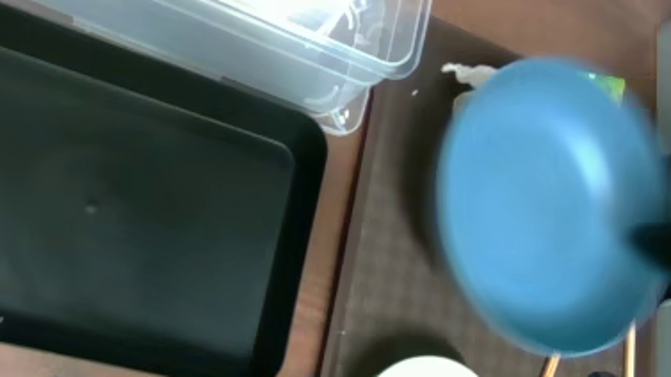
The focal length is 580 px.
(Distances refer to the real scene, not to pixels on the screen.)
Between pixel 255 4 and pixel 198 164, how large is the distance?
0.14 m

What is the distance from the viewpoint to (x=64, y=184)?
35.9 centimetres

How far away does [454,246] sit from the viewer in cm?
39.7

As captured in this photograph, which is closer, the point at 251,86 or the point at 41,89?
the point at 41,89

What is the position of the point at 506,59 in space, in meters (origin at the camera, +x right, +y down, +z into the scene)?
(0.154, -0.116, 0.527)

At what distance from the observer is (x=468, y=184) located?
42.8 cm

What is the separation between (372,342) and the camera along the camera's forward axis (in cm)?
41.1

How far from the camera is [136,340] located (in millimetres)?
352

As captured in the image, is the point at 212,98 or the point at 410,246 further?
the point at 410,246

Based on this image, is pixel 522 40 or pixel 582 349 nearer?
pixel 582 349

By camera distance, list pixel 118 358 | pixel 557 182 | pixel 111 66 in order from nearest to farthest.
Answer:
pixel 118 358
pixel 111 66
pixel 557 182

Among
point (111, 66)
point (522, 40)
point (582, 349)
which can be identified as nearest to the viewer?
point (111, 66)

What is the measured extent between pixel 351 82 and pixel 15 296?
24.4 centimetres

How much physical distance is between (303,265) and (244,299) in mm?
45

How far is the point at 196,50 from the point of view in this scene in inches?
14.93

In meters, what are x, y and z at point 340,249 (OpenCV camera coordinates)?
(0.004, 0.045, 0.422)

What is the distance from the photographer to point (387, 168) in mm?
453

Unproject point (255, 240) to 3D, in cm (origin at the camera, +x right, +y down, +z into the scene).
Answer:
(-5.5, 3.6, 39.7)

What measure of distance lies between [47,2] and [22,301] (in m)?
0.19

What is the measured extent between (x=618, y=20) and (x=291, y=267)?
1.503ft

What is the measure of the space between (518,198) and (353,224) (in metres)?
0.13

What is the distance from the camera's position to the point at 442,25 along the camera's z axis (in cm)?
50.6

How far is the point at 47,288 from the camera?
0.34m
